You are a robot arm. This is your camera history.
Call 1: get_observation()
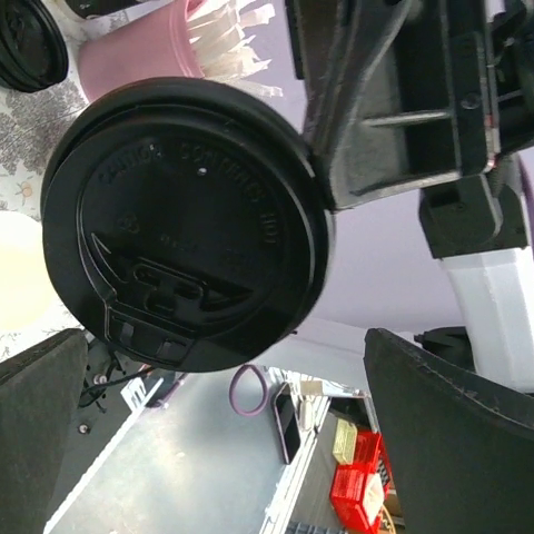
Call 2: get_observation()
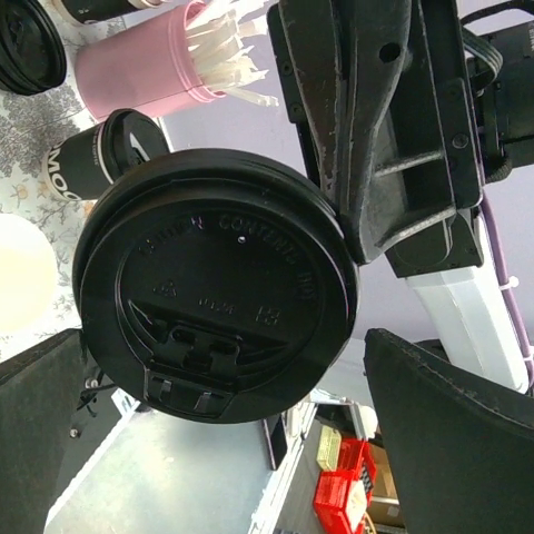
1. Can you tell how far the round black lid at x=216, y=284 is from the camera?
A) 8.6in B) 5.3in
B
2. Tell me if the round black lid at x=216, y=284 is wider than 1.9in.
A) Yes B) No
A
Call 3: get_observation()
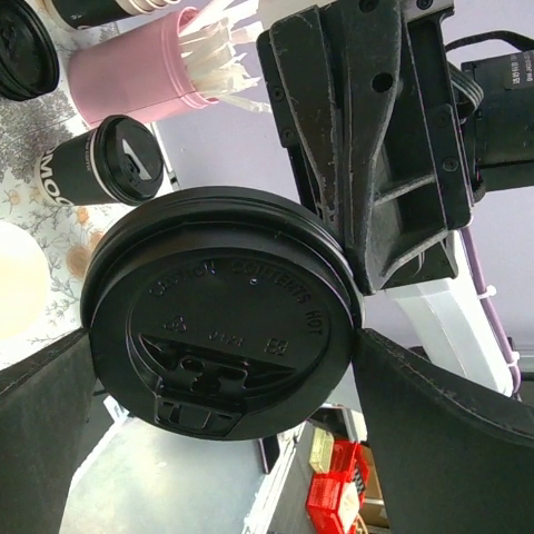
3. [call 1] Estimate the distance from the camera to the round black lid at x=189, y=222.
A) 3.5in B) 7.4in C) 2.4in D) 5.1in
D
